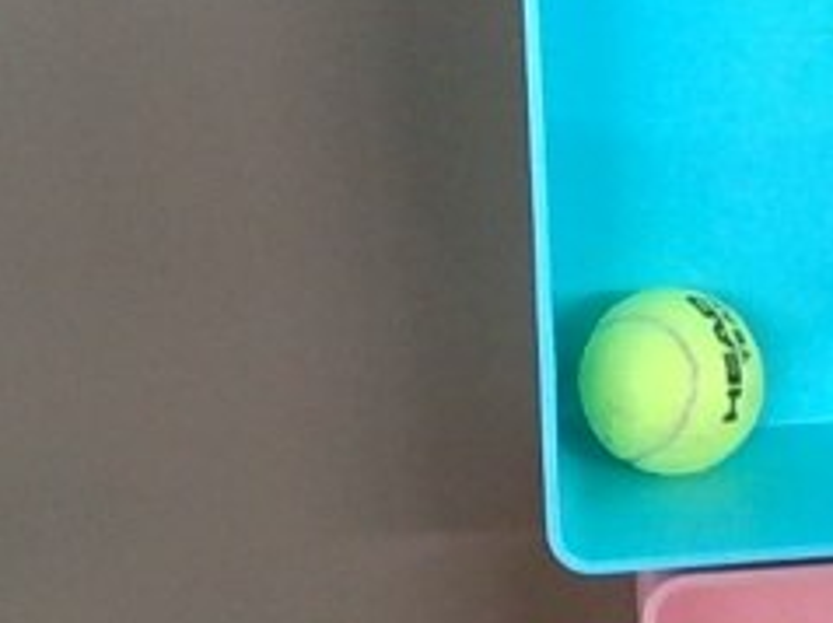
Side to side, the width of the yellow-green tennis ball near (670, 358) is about 6 centimeters.
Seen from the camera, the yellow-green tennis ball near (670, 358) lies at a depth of 46 centimeters.
